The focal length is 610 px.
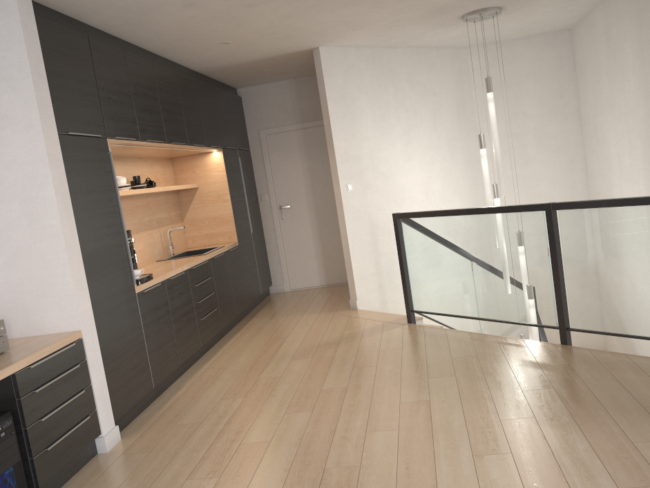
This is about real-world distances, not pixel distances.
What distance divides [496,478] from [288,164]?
575 centimetres

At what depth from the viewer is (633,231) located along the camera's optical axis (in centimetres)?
377

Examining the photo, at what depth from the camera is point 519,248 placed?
4.46 meters

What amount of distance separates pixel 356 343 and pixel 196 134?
8.49 feet

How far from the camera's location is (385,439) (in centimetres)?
323

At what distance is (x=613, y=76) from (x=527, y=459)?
4.61 metres

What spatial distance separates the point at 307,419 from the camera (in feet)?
12.0

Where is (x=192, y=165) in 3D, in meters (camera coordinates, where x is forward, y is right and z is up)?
(6.82, -1.48, 0.87)

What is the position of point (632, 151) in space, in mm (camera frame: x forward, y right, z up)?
(5808, 2924, 884)

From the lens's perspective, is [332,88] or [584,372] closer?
[584,372]

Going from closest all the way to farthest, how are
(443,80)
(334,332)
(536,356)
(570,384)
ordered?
(570,384)
(536,356)
(334,332)
(443,80)

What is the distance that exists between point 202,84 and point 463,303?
3.50 meters

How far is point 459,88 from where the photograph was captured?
735cm

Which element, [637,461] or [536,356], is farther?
[536,356]

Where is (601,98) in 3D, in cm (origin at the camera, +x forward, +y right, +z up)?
(647, 294, 154)

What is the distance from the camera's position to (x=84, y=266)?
370 centimetres

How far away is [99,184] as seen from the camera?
4004mm

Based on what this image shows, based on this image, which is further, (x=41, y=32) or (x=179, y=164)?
(x=179, y=164)

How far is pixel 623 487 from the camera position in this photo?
8.08 ft

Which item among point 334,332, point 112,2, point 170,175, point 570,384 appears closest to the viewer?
point 570,384

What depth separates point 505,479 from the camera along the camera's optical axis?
2661 millimetres

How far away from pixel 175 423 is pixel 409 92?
450 cm

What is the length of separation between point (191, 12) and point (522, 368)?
3.32 metres
